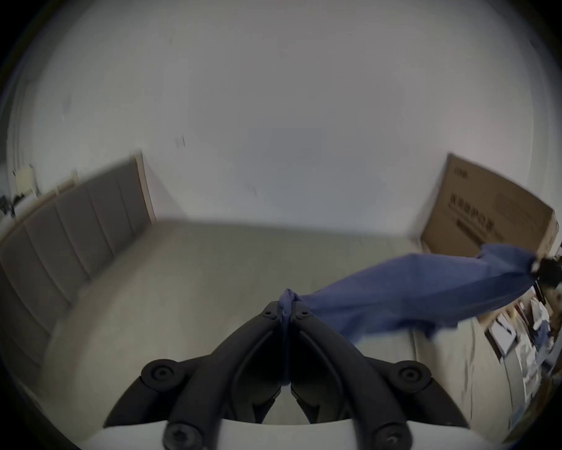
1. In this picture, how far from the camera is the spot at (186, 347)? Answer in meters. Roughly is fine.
around 0.30 m
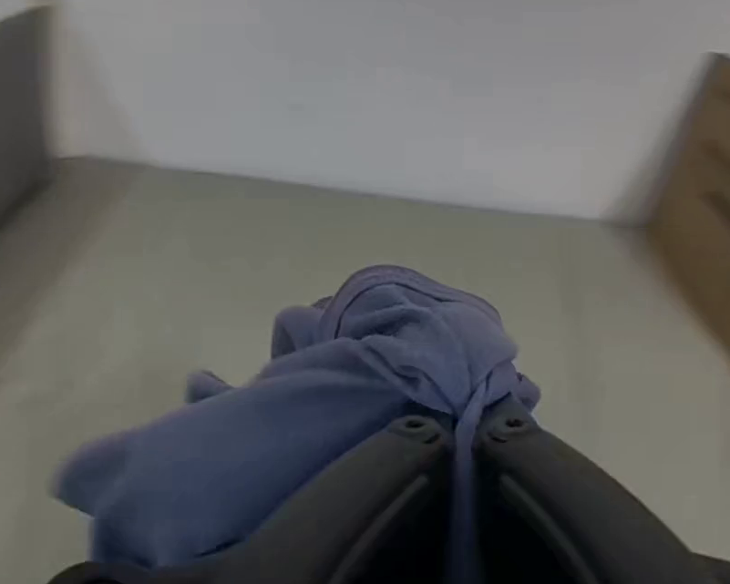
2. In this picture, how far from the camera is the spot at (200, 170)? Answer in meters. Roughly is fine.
around 1.16 m
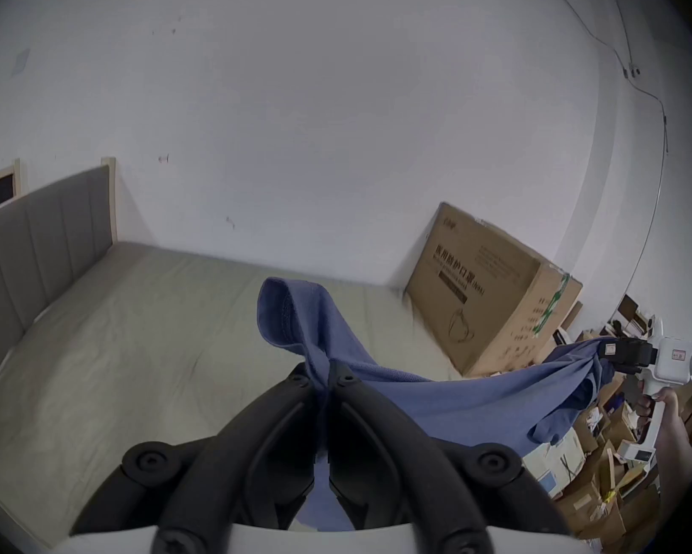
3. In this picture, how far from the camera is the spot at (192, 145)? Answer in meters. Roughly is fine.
around 0.71 m
